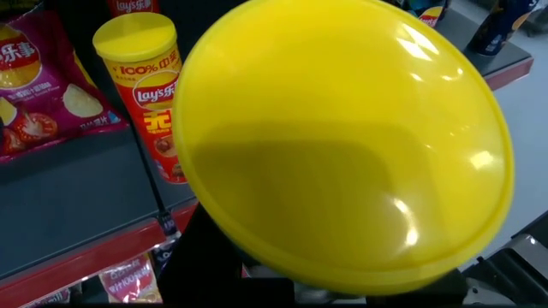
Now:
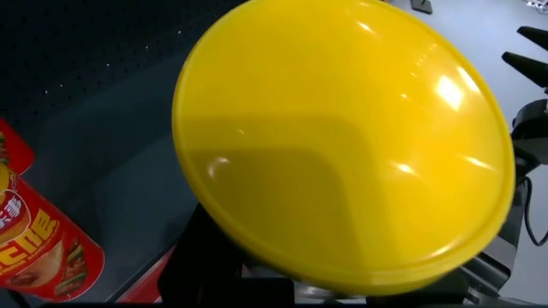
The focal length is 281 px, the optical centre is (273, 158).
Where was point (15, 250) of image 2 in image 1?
[168, 118]
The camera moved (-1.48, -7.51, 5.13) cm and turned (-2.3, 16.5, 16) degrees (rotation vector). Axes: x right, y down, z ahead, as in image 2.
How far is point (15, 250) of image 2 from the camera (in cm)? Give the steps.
In image 1: (168, 118)
Lens distortion: small
With the camera's turn undone = (168, 118) rotated by (2.3, -16.5, -16) degrees = (51, 147)
Shift in y = 147 - 250 = -103 px
Pixels from centre = 147 - 158 = -11 px
Depth = (focal length × move down - pixels from centre × move ahead) / shift = (281 × (-7.51) - (-11) × 5.13) / (-103) = (-2110.31 - (-56.43)) / (-103) = -2053.88 / (-103) = 19.9 cm
